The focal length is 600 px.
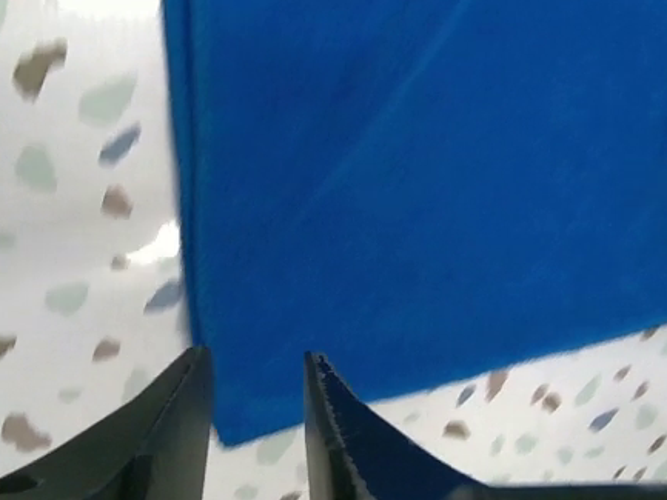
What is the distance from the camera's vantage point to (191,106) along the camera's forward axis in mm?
203

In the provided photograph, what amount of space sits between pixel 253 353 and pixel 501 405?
0.147 metres

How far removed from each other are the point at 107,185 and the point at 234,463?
0.433 ft

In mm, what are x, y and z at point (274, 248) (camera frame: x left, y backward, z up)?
(23, -230, 1)

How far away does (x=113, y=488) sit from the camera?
0.219 feet

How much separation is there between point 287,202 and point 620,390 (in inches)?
9.61

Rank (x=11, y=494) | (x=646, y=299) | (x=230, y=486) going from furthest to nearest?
(x=646, y=299)
(x=230, y=486)
(x=11, y=494)

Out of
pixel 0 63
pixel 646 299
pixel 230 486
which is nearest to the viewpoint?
pixel 0 63

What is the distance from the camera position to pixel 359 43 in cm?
22.1

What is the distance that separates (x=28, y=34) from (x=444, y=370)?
0.716 ft

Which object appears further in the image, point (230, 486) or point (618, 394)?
point (618, 394)

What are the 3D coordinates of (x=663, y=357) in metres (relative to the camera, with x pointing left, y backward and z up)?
(-0.193, -0.364, -0.064)

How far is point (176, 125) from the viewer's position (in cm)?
20.3

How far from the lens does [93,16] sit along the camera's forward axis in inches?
7.22

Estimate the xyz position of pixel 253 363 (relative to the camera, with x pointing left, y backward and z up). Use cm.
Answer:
(3.3, -24.0, -4.6)

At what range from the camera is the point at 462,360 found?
289 mm

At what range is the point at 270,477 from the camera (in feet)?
0.871

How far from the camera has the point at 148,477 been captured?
0.238ft

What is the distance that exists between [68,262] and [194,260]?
44mm

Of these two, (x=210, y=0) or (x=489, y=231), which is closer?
(x=210, y=0)

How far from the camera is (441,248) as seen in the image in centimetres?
26.4

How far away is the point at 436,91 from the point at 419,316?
0.316 feet

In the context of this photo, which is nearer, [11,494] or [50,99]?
[11,494]
